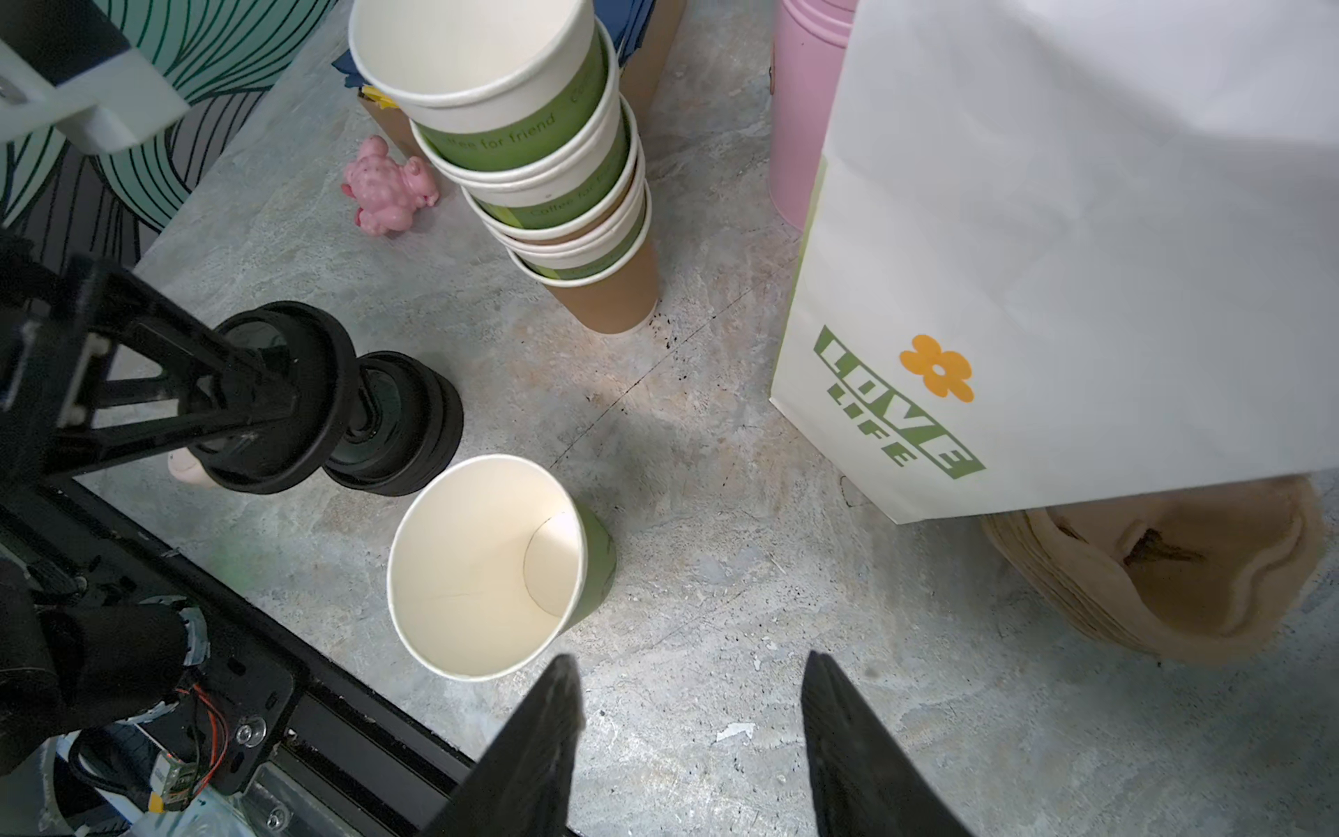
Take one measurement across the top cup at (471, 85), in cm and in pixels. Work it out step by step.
Real size ~ 7.8 cm
Edge pixels: (373, 85), (604, 85)
Apparent size = 604 - 373 = 231 px
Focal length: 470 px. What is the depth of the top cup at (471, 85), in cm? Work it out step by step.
Depth = focal length * real size / apparent size = 470 * 7.8 / 231 = 15.9 cm
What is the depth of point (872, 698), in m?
0.264
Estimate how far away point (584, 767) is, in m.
0.272
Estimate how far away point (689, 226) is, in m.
0.364
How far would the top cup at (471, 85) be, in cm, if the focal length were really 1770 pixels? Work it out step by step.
Depth = focal length * real size / apparent size = 1770 * 7.8 / 231 = 59.8 cm
